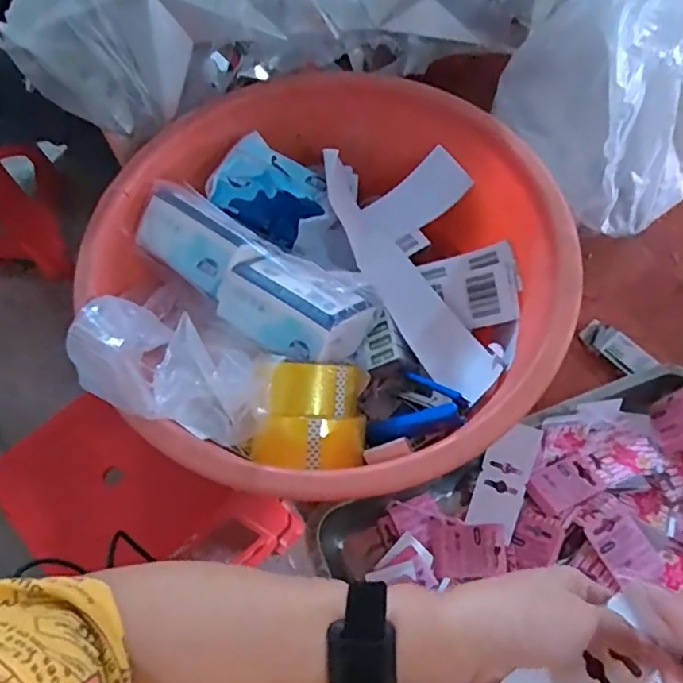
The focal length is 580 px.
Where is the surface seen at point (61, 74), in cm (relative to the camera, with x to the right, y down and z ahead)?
(-30.0, -28.7, 62.2)

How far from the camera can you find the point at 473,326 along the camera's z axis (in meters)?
0.600

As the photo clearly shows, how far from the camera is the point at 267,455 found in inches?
20.96

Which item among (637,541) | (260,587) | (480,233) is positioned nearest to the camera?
(260,587)

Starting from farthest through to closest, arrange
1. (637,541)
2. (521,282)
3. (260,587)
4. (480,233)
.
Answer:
1. (480,233)
2. (521,282)
3. (637,541)
4. (260,587)

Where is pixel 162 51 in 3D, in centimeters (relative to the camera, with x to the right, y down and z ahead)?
(-18.6, -30.1, 60.2)

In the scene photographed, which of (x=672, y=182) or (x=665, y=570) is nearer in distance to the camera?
(x=665, y=570)

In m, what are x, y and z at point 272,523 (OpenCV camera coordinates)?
(-0.106, 0.281, 0.895)

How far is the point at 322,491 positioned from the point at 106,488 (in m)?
0.563

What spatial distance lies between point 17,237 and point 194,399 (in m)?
1.384

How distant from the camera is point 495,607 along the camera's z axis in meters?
0.318

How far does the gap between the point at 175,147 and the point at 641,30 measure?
450 mm

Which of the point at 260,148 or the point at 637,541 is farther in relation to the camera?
the point at 260,148

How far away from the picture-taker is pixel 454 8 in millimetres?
677

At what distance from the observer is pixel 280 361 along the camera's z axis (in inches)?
20.35

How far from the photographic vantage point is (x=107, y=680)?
10.60 inches

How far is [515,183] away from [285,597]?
0.459 meters

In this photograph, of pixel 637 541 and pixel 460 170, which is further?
pixel 460 170

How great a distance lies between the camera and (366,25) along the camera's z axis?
2.106ft

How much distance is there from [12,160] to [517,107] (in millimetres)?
1440

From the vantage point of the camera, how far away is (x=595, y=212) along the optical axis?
0.639 metres

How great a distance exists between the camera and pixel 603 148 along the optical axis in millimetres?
609

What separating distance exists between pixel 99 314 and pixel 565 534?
443 mm
